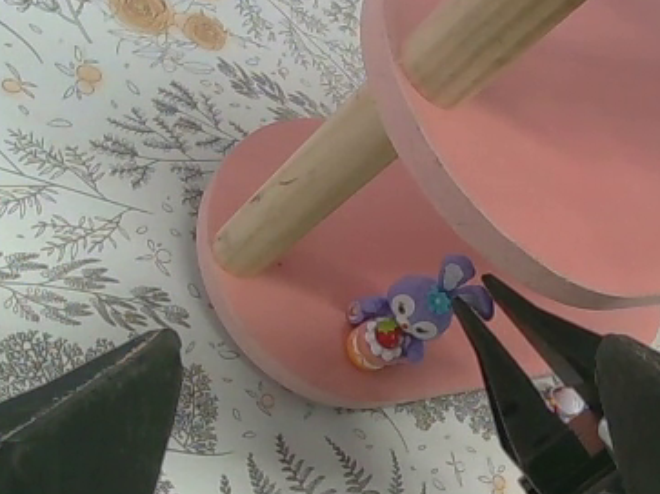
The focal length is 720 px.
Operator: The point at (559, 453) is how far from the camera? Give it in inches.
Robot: 9.8 inches
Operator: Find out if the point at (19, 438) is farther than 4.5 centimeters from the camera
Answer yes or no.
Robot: Yes
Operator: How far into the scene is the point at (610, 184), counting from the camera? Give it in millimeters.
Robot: 279 millimeters
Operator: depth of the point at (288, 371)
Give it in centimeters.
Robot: 36.3 centimeters
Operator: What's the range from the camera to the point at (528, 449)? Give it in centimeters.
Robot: 25.5 centimeters
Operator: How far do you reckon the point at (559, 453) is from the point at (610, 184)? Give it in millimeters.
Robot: 109 millimeters
